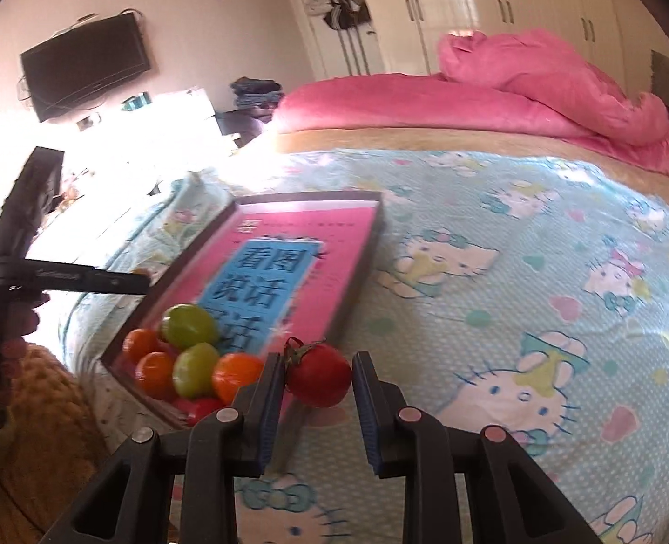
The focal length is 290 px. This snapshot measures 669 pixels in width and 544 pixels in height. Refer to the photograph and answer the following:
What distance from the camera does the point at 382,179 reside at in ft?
1.395

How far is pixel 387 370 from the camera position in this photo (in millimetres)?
199

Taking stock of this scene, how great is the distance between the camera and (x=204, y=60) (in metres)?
1.534

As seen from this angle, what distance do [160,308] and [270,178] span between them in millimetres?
327

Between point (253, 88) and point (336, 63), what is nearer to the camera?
point (253, 88)

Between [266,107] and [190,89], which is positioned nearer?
[190,89]

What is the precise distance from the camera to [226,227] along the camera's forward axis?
0.394 metres

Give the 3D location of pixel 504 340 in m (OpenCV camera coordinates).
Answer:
(0.135, 0.052, 0.192)

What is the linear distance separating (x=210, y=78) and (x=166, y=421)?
7.568 feet

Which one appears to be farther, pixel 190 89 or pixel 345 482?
pixel 190 89

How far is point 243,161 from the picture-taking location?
67.9 centimetres

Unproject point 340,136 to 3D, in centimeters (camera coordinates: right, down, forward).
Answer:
(1.7, -33.9, 65.9)

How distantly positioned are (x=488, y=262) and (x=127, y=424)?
0.395 metres

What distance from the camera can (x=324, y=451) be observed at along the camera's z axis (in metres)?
0.163

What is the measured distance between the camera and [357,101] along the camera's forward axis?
707 mm

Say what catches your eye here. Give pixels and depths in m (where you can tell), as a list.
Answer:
- dark television (85,65)
- red tomato (319,375): 0.113 m

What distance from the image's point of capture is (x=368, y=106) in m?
0.687

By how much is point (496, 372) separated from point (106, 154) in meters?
1.600
